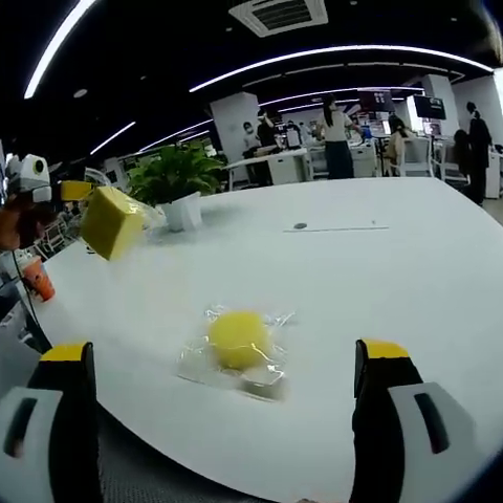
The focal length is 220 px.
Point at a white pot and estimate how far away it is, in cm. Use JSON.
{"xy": [182, 214], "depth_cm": 80.2}
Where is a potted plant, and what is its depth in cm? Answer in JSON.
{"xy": [173, 180], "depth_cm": 70.8}
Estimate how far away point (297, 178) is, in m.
2.852
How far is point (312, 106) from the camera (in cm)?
487.3
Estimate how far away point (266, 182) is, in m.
3.664
